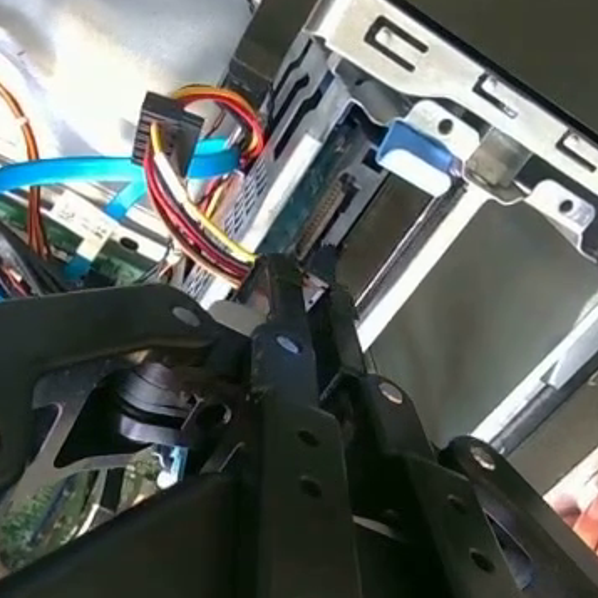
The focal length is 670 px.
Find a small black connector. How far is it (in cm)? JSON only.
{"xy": [181, 128], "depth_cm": 15.7}
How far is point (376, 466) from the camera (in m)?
0.11
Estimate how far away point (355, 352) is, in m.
0.14
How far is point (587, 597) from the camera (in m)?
0.10
